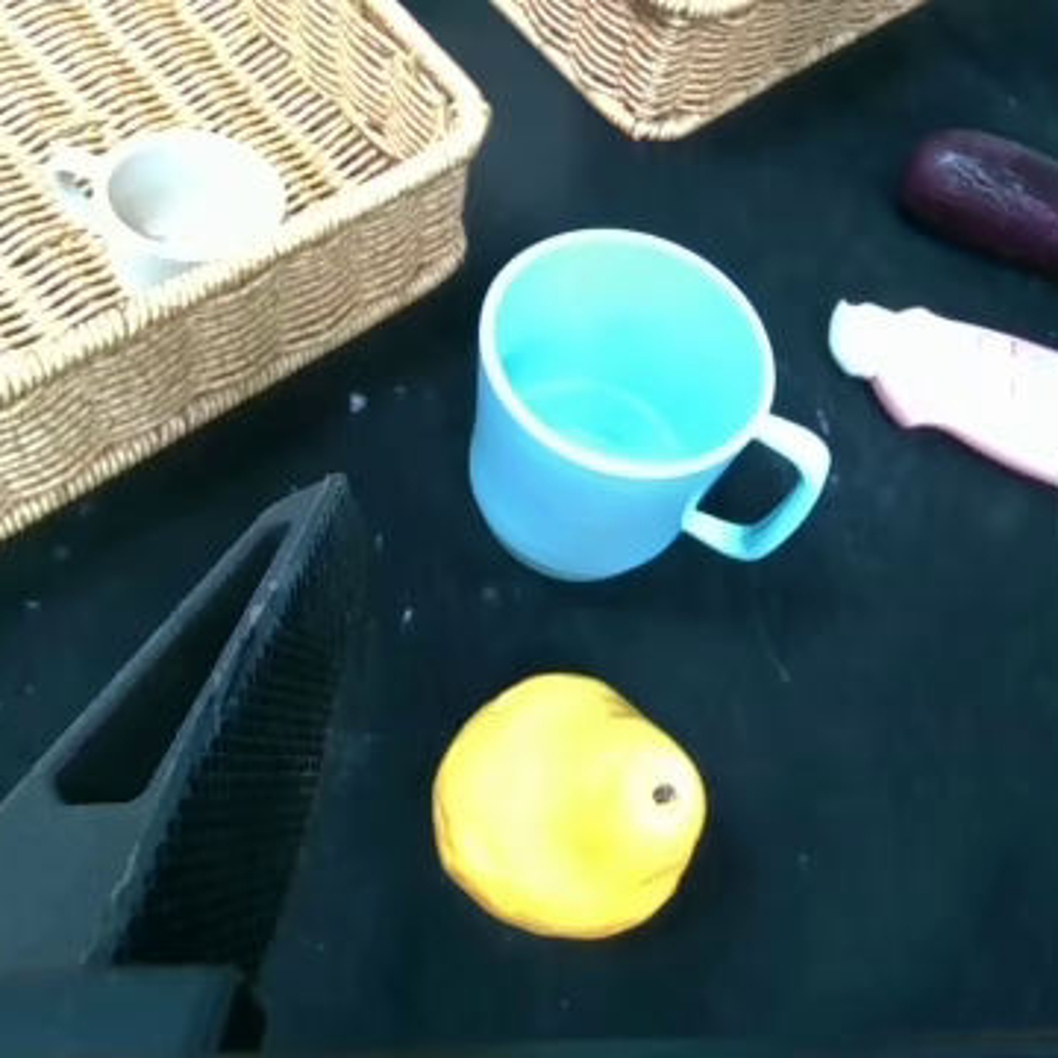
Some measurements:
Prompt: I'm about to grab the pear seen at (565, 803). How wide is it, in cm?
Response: Approx. 7.0 cm.

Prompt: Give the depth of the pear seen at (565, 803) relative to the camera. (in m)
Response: Approx. 0.229 m.

